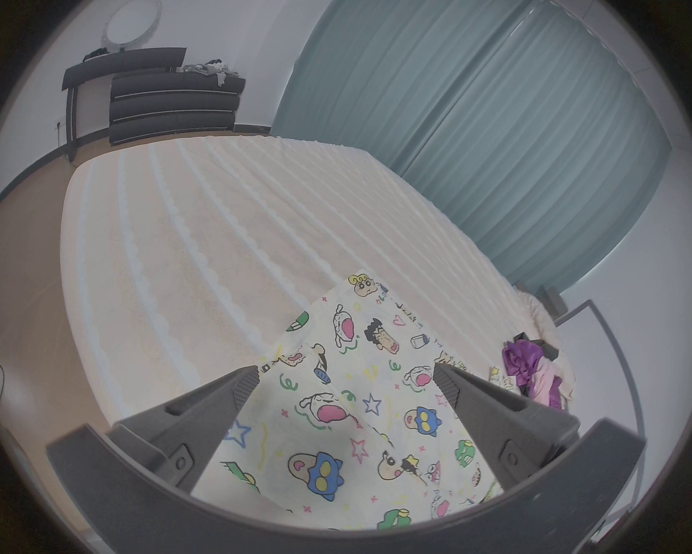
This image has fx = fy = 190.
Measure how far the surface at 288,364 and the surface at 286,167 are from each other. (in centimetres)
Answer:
49.0 centimetres
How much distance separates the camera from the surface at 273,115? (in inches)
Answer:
61.2 inches
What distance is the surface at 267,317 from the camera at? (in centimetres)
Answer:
20.4 centimetres
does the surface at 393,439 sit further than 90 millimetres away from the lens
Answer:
Yes
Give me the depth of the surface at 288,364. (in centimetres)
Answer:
17.6 centimetres
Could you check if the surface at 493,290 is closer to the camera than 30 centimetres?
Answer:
No
